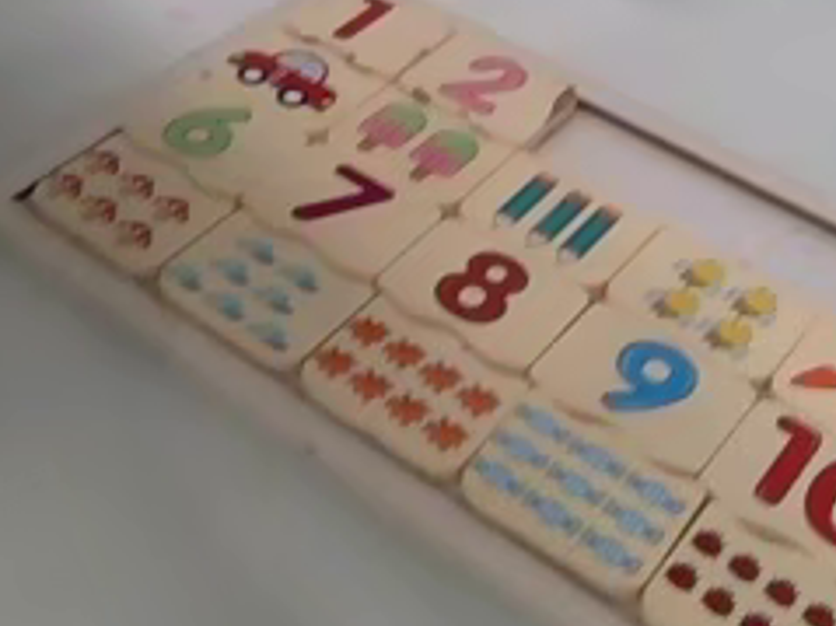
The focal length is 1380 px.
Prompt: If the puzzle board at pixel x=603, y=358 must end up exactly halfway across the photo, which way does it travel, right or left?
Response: Left.

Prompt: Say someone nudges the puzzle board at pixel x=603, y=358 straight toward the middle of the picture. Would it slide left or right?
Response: Left.

